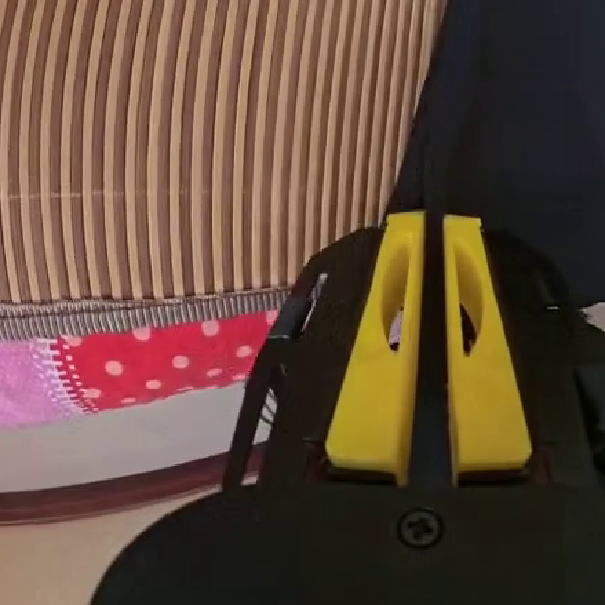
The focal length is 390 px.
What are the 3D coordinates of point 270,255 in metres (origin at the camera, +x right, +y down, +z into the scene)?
(-0.020, -0.028, 0.239)

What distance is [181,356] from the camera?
0.822 feet

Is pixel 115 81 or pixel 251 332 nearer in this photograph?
pixel 115 81

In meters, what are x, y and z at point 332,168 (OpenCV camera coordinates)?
(0.016, -0.080, 0.228)

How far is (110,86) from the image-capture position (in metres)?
0.17

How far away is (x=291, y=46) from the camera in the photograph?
18.7 cm

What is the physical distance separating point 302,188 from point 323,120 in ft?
0.14

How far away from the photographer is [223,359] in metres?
0.27

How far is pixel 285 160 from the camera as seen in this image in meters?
0.22

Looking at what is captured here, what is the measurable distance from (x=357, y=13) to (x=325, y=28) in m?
0.02

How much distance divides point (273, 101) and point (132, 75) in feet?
0.26

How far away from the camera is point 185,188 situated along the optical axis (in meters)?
0.20

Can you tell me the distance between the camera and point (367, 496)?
0.191ft

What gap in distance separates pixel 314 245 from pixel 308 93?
93 mm

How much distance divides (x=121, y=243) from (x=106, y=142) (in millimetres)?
52

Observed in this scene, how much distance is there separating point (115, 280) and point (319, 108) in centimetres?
15.0

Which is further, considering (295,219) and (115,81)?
(295,219)

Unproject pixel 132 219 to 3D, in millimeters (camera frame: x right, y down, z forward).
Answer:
(-93, -39, 202)

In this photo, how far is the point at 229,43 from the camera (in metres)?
0.18

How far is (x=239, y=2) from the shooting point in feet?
0.55
